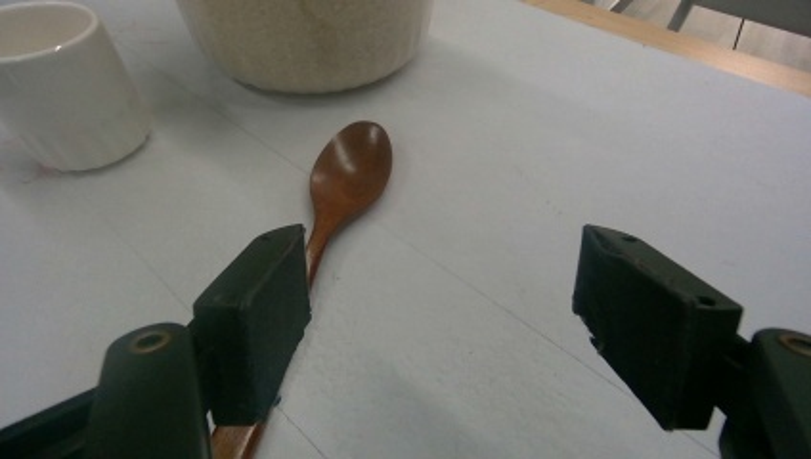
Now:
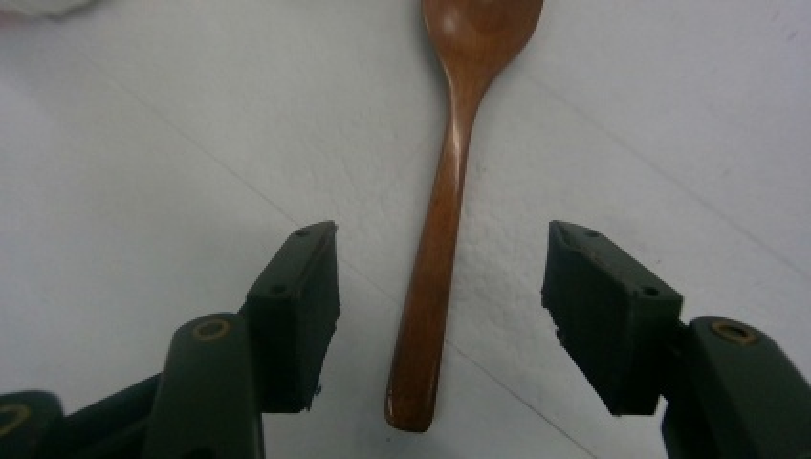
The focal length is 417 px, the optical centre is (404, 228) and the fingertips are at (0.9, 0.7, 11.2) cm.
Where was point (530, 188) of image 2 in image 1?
[371, 292]
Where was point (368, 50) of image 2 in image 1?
[272, 203]
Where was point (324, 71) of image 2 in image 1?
[240, 213]
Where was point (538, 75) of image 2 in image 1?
[385, 223]
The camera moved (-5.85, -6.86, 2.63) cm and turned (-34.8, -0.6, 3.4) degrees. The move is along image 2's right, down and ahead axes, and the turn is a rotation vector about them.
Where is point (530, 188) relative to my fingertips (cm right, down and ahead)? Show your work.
In image 1: (371, 292)
Lens distortion: small
Corrected for the turn = (371, 292) rotated by (34.8, 0.6, -3.4) degrees = (368, 26)
Parallax in x = 368 - 530 = -162 px
Pixels from centre = 368 - 404 = -36 px
Depth = (focal length * move right - pixels from centre * move ahead) / parallax = (417 * (-5.85) - (-36) * 2.63) / (-162) = (-2439.45 - (-94.68)) / (-162) = -2344.77 / (-162) = 14.5 cm
Right of the camera = (x - centre x) * depth / focal length = (530 - 404) * 14.5 / 417 = 4.4 cm
Down from the camera = (y - centre y) * depth / focal length = (188 - 228) * 14.5 / 417 = -1.4 cm
Offset = (right, down, depth) - fingertips = (4.4, -1.4, 14.5) - (0.9, 0.7, 11.2) = (3.5, -2.1, 3.3) cm
Between the fingers? no
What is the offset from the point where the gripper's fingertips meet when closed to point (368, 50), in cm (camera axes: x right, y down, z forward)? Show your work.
In image 1: (272, 203)
Lens distortion: small
Corrected for the turn = (272, 203) rotated by (34.8, 0.6, -3.4) degrees = (233, -88)
Parallax in y = -88 - 50 = -138 px
Pixels from centre = -88 - 228 = -316 px
Depth = (focal length * move down - pixels from centre * move ahead) / parallax = (417 * (-6.86) - (-316) * 2.63) / (-138) = (-2860.62 - (-831.08)) / (-138) = -2029.54 / (-138) = 14.7 cm
Right of the camera = (x - centre x) * depth / focal length = (368 - 404) * 14.7 / 417 = -1.3 cm
Down from the camera = (y - centre y) * depth / focal length = (50 - 228) * 14.7 / 417 = -6.3 cm
Offset = (right, down, depth) - fingertips = (-1.3, -6.3, 14.7) - (0.9, 0.7, 11.2) = (-2.2, -7.0, 3.5) cm
Between the fingers? no
